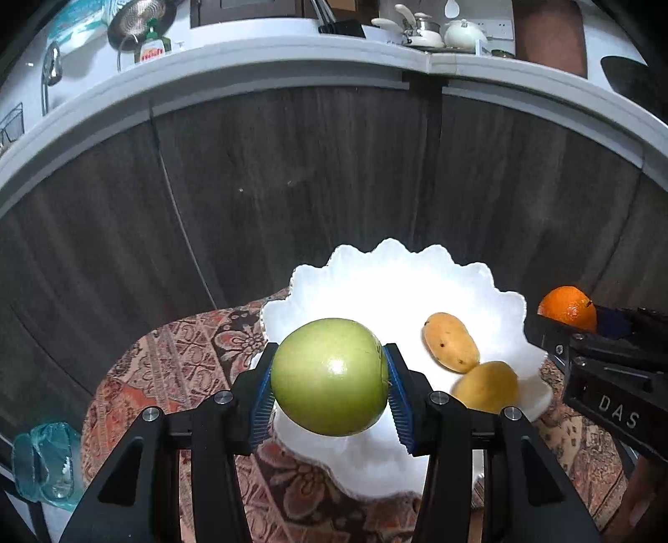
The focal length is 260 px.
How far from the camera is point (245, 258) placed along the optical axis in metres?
0.392

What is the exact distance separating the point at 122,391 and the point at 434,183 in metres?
0.609

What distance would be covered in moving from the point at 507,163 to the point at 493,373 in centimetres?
30.3

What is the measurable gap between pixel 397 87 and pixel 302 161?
0.213 metres

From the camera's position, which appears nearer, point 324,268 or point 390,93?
point 324,268

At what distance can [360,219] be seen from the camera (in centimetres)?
46.0

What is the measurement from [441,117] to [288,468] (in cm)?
53.8

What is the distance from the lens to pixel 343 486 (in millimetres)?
122

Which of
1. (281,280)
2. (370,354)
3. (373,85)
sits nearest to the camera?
(370,354)

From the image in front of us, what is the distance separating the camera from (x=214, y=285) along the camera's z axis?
39.0 centimetres

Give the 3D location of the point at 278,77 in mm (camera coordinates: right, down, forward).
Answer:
(-68, -266, 247)

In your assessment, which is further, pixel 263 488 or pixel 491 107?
pixel 491 107

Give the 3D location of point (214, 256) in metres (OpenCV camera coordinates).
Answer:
(-0.176, -0.042, 0.362)

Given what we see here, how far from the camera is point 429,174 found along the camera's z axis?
1.463ft

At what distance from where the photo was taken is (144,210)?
265 millimetres

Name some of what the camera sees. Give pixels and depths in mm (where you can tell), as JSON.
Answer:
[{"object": "green apple", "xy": [330, 376], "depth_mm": 79}, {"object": "patterned cloth", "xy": [175, 359], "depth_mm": 266}, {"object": "white scalloped bowl", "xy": [376, 288], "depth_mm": 305}, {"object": "white counter", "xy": [267, 54]}, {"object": "clear plastic wrapper", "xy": [46, 464]}]

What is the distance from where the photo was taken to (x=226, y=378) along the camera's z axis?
0.825 ft

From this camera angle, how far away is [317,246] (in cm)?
44.9
